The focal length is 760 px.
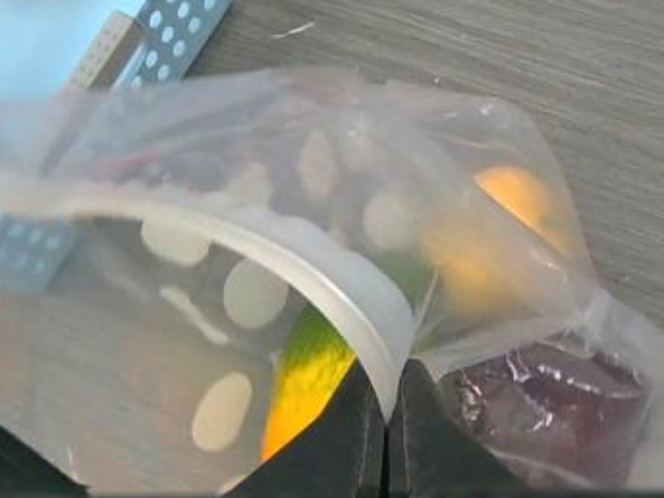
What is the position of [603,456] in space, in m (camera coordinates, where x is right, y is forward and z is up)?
(0.120, 0.323, -0.092)

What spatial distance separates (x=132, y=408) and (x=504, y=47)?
0.263 metres

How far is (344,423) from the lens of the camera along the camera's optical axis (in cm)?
10.7

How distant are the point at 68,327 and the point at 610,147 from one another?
287 millimetres

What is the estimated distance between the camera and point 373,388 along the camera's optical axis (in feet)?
0.406

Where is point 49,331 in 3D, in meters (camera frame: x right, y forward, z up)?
(-0.141, 0.393, -0.042)

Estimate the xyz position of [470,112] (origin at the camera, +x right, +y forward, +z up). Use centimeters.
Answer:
(6.9, 37.7, 6.8)

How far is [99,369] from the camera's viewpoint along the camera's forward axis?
39.3 centimetres

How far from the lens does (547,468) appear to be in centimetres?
32.4

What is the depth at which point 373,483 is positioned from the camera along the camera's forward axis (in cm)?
8.8

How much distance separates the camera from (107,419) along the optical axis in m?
0.385

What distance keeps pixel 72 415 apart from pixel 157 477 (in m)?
0.054

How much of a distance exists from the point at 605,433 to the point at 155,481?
214 mm

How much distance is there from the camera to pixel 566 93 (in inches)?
14.78

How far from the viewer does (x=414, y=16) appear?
1.323ft

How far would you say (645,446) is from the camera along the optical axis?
325 millimetres

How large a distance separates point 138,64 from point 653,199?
0.846ft

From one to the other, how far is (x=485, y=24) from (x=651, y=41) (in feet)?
0.276
